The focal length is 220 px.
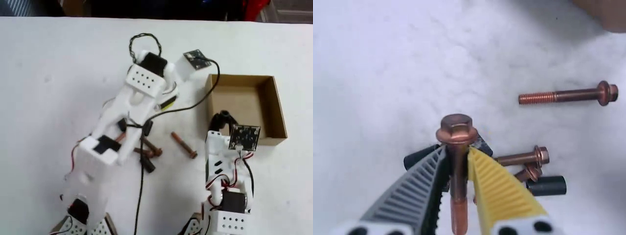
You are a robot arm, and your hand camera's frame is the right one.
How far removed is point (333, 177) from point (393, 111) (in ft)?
0.352

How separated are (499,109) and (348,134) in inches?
5.79

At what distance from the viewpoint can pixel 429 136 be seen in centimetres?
20.9

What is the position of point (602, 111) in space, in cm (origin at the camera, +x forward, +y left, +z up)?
(18.8, -11.2, 0.6)

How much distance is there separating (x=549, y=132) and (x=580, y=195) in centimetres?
7.6

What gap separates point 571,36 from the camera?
170mm

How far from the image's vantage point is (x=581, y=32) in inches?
6.64

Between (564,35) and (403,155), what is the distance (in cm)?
17.8

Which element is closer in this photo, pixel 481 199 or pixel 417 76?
pixel 481 199

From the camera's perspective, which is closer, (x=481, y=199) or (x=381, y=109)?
(x=481, y=199)

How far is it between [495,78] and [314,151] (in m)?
0.197

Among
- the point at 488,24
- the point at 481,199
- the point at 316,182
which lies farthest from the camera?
the point at 316,182

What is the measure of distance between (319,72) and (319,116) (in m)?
0.043

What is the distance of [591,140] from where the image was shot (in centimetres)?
19.8

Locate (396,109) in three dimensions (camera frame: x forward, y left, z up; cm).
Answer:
(20.1, 6.7, 0.9)

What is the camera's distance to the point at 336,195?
0.802 ft

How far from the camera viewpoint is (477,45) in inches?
6.97

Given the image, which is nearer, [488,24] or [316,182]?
[488,24]

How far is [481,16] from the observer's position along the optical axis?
0.556 ft

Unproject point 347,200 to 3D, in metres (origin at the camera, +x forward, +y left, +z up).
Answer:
(0.246, 0.137, -0.091)

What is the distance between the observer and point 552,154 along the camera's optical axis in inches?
8.08

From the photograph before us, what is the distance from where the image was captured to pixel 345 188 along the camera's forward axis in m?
0.240

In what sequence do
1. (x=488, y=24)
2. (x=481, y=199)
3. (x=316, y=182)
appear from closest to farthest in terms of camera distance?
(x=481, y=199) < (x=488, y=24) < (x=316, y=182)
